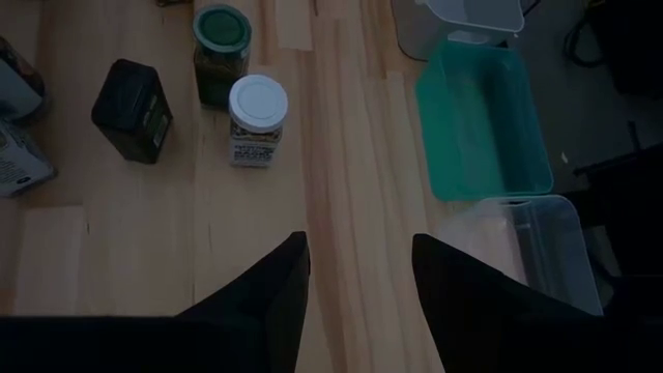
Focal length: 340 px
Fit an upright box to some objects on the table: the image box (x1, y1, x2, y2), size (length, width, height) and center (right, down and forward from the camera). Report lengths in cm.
black spice tin: [92, 59, 173, 164]; [5.9, 3.8, 8.3]; [-16.5, -5.6, 29.1] cm
white-lidded spice jar: [229, 75, 288, 167]; [4.5, 4.2, 10.7]; [-7.1, -5.0, 30.6] cm

